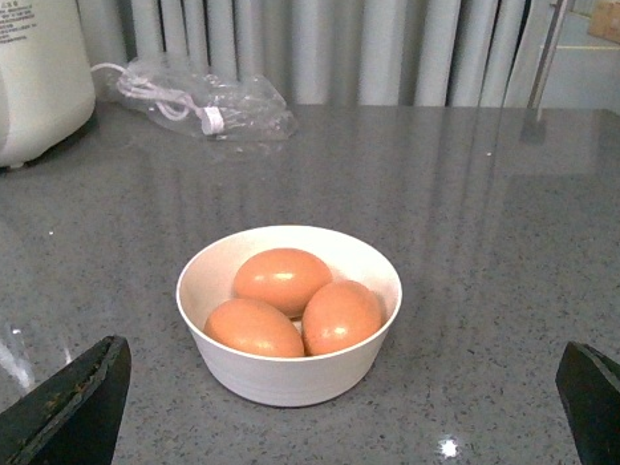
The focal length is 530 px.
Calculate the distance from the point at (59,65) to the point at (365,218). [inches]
13.2 inches
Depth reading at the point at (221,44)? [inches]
26.6 inches
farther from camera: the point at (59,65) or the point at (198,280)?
The point at (59,65)
